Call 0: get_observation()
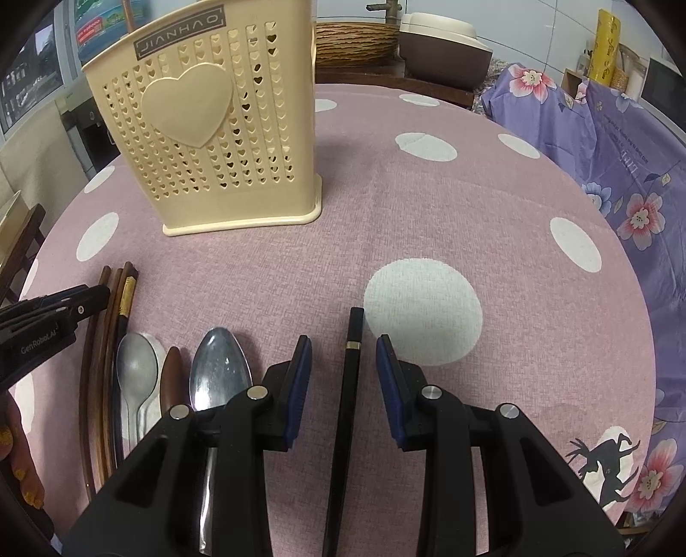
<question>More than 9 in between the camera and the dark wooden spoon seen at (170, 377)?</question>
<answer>nope</answer>
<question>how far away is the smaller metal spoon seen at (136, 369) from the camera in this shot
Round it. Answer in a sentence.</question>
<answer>The distance from the camera to the smaller metal spoon seen at (136, 369) is 4 in.</answer>
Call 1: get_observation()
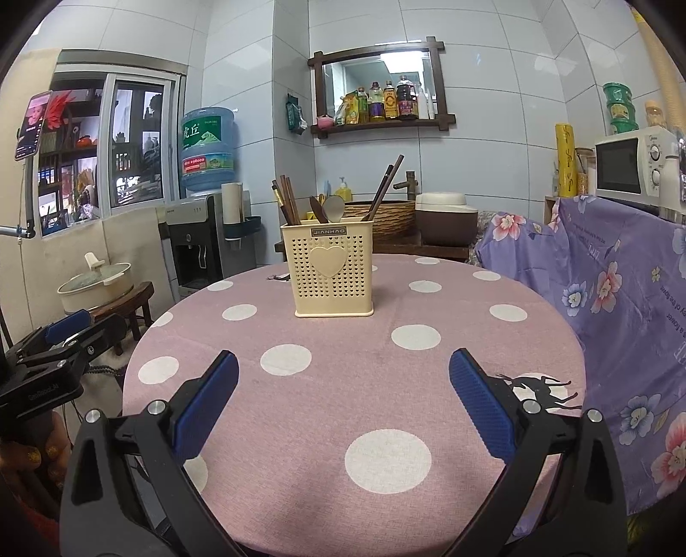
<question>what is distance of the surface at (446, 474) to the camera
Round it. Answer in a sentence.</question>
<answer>The camera is separated from the surface at (446, 474) by 6 in.</answer>
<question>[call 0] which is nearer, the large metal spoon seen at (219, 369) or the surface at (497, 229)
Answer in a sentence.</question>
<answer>Between the large metal spoon seen at (219, 369) and the surface at (497, 229), the lens is nearest to the large metal spoon seen at (219, 369).</answer>
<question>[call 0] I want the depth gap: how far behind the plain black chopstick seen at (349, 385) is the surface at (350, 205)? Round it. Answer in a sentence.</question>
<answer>The offset in depth of the surface at (350, 205) relative to the plain black chopstick seen at (349, 385) is 3 in.</answer>
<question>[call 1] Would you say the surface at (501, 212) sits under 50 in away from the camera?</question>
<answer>yep</answer>
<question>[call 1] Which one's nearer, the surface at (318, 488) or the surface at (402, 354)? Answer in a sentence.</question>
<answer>Checking the surface at (318, 488) against the surface at (402, 354), the one with less depth is the surface at (318, 488).</answer>
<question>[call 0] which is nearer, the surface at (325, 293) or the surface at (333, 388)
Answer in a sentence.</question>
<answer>Between the surface at (325, 293) and the surface at (333, 388), the one closer to the camera is the surface at (333, 388).</answer>
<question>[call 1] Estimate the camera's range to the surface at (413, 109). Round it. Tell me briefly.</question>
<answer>The surface at (413, 109) is at a depth of 42 in.</answer>
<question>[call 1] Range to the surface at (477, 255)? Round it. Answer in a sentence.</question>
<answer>From the lens, the surface at (477, 255) is about 33 in away.</answer>
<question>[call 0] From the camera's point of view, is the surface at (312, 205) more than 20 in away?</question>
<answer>nope</answer>
